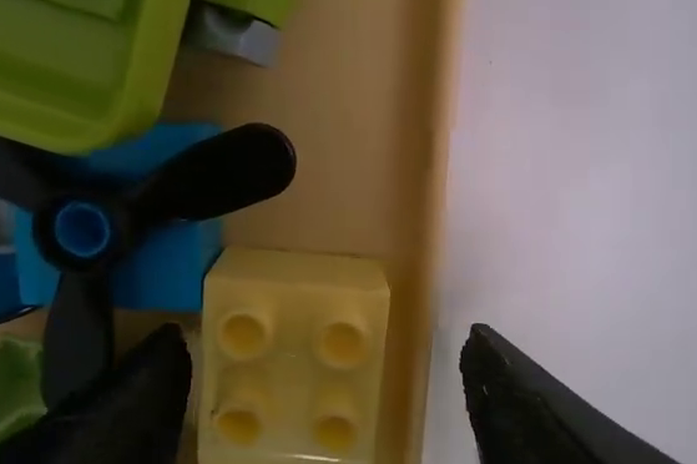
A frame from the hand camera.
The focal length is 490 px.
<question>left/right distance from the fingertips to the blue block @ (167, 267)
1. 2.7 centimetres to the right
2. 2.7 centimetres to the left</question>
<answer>2. 2.7 centimetres to the left</answer>
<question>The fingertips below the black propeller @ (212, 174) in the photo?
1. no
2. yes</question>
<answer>2. yes</answer>
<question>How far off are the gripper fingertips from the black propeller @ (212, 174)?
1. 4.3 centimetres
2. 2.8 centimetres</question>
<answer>1. 4.3 centimetres</answer>
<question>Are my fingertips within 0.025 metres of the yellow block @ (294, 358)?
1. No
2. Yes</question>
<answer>2. Yes</answer>
